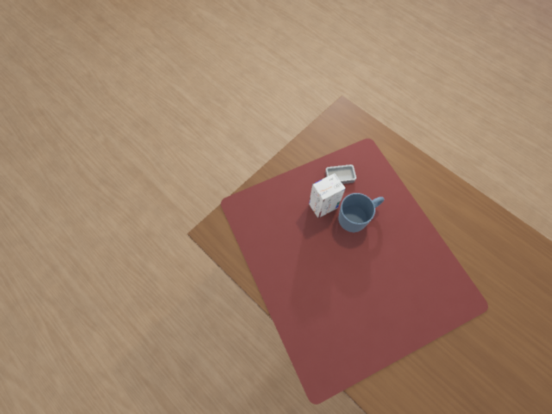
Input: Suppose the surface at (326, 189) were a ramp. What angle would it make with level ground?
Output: approximately 0 degrees
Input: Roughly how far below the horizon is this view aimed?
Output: approximately 66 degrees
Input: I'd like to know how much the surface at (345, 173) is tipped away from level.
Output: approximately 1 degree
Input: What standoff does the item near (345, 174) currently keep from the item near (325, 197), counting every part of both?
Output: approximately 1.0 inches
